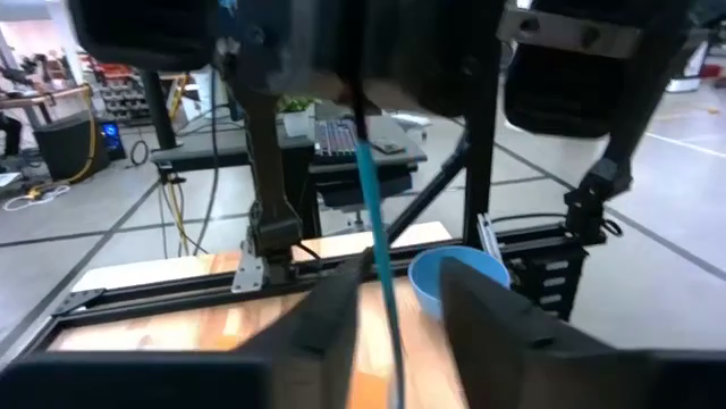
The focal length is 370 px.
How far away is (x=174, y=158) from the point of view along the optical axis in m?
1.02

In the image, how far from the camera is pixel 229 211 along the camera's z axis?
9.728 ft

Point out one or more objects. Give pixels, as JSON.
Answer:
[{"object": "teal strip", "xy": [374, 216]}]

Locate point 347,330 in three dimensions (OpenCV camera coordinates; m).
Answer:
(-0.004, 0.027, 0.082)

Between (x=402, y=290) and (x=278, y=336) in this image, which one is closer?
(x=278, y=336)

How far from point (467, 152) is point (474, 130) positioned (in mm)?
39

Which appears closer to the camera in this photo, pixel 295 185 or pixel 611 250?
pixel 295 185

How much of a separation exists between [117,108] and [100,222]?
2148mm

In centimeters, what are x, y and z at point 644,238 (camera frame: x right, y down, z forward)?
(173.7, 18.9, 226.5)

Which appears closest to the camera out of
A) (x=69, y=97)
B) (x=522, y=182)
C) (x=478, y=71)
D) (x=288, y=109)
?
(x=478, y=71)

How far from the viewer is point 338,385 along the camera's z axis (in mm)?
73

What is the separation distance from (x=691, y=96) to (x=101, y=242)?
294.02 inches

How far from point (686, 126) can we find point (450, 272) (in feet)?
18.66

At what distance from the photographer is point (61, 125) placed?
367.3 cm

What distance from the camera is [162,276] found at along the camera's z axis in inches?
28.40

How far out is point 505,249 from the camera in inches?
28.28

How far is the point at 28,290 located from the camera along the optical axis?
7.453 feet

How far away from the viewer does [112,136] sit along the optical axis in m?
4.21
